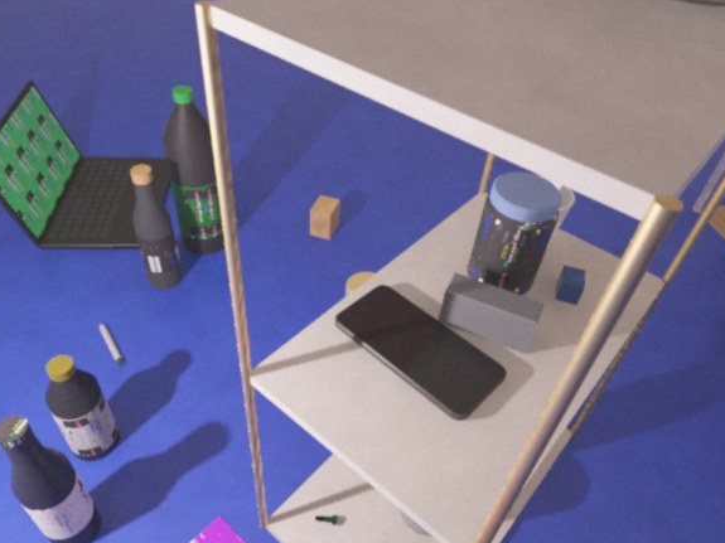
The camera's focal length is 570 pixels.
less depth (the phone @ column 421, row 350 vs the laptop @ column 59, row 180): phone
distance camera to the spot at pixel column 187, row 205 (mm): 1011
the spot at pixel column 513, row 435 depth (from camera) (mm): 481
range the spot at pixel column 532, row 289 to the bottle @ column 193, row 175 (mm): 613
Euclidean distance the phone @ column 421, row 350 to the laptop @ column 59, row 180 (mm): 965
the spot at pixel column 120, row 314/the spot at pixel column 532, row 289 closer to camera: spot at pixel column 532, row 289
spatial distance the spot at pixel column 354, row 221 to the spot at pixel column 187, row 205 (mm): 348
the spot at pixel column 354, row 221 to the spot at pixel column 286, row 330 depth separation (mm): 231
